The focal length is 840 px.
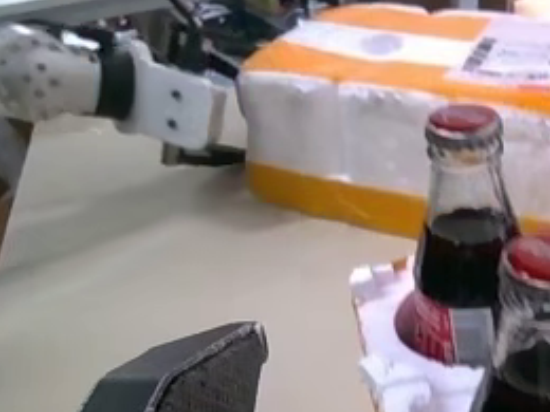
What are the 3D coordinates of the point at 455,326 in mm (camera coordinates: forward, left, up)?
(321, -71, -47)

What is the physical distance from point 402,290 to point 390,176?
18.9 centimetres

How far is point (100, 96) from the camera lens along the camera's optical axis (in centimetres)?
57.1

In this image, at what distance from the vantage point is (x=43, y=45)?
553 mm

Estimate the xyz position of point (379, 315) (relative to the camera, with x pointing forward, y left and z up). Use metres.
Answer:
(0.360, -0.046, -0.048)

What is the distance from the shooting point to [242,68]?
58.4cm

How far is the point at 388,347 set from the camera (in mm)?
340

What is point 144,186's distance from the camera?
2.218 ft

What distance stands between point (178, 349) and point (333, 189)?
1.616ft

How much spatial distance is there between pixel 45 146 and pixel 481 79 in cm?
40.4

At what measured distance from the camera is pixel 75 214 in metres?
0.651

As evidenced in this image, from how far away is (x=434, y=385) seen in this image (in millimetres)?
315

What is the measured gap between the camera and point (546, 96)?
489 mm

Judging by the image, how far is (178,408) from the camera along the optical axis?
7.8 cm

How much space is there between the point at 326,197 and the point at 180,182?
0.464ft

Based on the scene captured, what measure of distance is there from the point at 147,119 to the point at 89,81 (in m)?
0.043

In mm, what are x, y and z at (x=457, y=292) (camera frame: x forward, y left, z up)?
(318, -71, -33)
